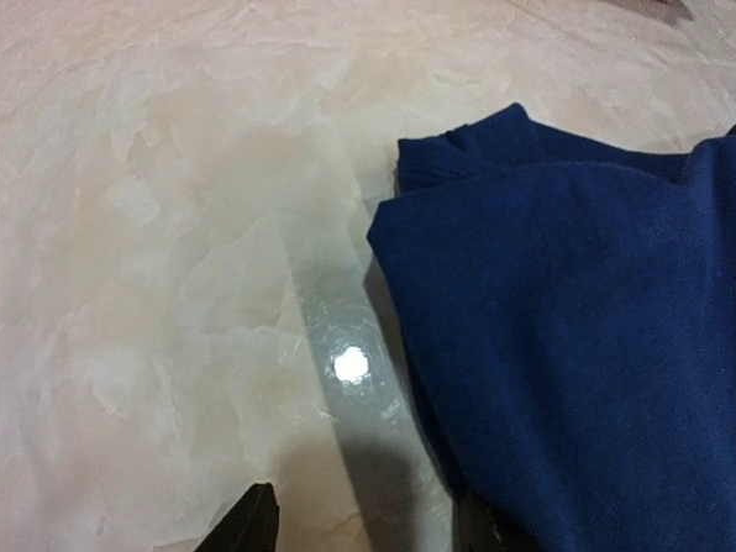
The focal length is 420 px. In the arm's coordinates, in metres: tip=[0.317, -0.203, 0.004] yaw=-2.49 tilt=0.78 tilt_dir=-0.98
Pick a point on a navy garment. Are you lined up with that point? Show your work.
Navy garment: pixel (577, 278)
Where the gripper would land if it went straight down: (367, 504)
Error right in the image ≈ 0.047 m
Error up in the image ≈ 0.051 m
Image right, in the arm's axes = (cos(yaw), sin(yaw)) = (cos(-2.49), sin(-2.49)) = (-0.795, -0.606)
Image up, in the arm's axes = (-sin(yaw), cos(yaw)) = (0.606, -0.795)
Move = error right × image right + error up × image up = 0.047 × (-0.795, -0.606) + 0.051 × (0.606, -0.795) = (-0.006, -0.069) m
Target = tip + move = (0.317, -0.203) + (-0.006, -0.069) = (0.311, -0.272) m
Distance to move = √((-0.006)² + (-0.069)²) = 0.069 m
Lined up (within 0.02 m)? 0.069 ≥ 0.02, so no
